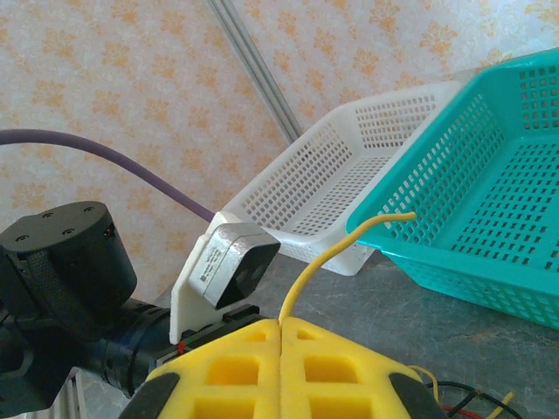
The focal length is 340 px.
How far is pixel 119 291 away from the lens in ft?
0.70

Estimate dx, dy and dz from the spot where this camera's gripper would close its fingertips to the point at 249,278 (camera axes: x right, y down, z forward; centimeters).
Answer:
(-2.0, 0.6, 10.3)

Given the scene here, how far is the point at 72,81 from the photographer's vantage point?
2.054 ft

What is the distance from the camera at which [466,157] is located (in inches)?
17.05

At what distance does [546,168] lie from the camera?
40.8 cm

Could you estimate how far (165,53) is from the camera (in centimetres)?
71.3

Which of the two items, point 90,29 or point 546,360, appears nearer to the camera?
point 546,360

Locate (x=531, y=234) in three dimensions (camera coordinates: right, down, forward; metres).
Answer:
(0.255, 0.028, 0.347)

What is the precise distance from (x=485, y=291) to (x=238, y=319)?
20.3cm

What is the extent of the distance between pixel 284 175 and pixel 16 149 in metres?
0.47

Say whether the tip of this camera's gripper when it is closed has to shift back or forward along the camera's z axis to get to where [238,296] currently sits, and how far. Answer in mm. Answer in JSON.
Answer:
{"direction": "forward", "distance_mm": 103}

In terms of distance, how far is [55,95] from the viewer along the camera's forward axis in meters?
0.61

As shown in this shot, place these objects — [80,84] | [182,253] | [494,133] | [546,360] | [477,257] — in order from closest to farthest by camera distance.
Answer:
[477,257]
[546,360]
[494,133]
[80,84]
[182,253]

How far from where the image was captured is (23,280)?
196 mm

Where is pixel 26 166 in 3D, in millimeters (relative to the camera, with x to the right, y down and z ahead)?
(-455, -72, 600)

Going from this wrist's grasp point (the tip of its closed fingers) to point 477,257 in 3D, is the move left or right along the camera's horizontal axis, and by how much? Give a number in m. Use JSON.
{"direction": "right", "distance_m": 0.136}

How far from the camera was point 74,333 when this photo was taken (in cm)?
20.9

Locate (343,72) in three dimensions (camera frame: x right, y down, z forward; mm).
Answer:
(119, -265, 670)

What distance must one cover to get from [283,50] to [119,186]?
452 mm

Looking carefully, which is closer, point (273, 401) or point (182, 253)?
point (273, 401)

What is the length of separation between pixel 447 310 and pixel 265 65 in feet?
2.25

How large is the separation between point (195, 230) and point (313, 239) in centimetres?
49.0

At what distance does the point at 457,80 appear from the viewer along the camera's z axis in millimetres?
523

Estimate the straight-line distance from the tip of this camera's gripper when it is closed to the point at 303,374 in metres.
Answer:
0.03

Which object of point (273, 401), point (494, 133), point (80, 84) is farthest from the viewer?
point (80, 84)

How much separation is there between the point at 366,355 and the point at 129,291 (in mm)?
193
